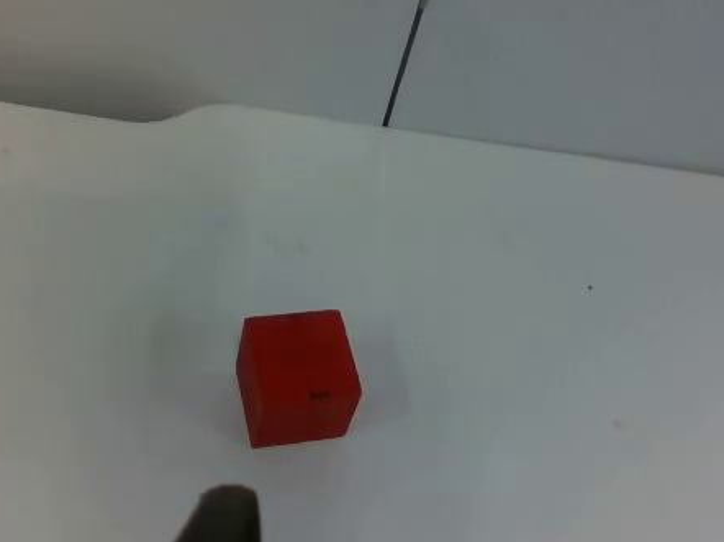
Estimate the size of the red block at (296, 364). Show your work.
True size ≈ 6.6 cm
Opposite edges: (290, 313), (306, 441)
Size in pixels = √((306 − 290)² + (441 − 313)²) = 129 px
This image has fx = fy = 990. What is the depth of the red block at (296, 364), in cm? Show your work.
Distance = focal length × true size / size in pixels = 990 × 6.6 / 129 = 50.7 cm
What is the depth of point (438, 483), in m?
0.510
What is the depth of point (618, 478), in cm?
52.7
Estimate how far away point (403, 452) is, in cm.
51.8
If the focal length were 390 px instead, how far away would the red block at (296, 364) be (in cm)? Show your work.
Distance = focal length × true size / size in pixels = 390 × 6.6 / 129 = 20.0 cm
